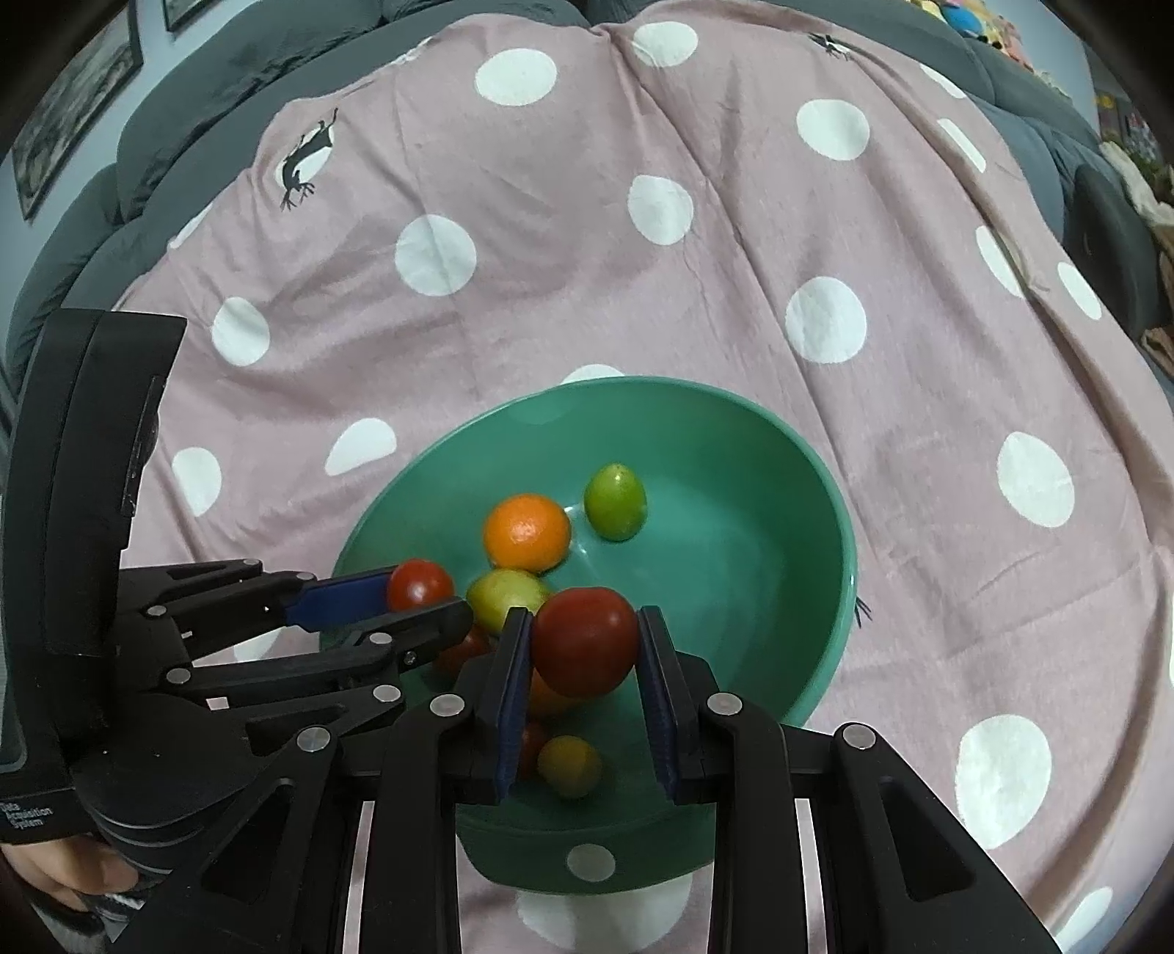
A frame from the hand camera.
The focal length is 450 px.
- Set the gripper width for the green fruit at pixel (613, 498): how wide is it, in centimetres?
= 3.4
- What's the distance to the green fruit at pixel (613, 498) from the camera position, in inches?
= 8.8
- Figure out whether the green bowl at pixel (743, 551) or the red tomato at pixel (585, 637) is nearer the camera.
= red tomato
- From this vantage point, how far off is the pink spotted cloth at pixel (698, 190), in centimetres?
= 31.7
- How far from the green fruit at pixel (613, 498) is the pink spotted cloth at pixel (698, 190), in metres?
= 0.298
